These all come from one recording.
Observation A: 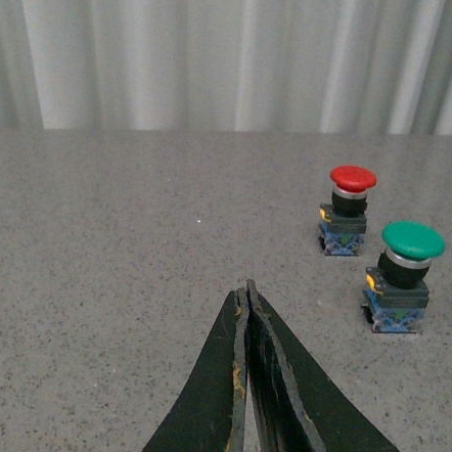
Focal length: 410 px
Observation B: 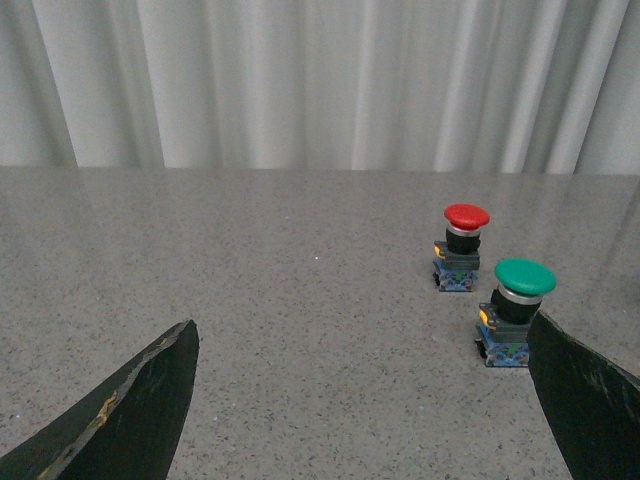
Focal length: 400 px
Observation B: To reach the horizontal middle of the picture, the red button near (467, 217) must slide left.
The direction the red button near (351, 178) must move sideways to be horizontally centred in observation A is left.
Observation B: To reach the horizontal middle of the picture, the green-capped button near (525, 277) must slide left.
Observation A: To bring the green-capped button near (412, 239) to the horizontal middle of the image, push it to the left.
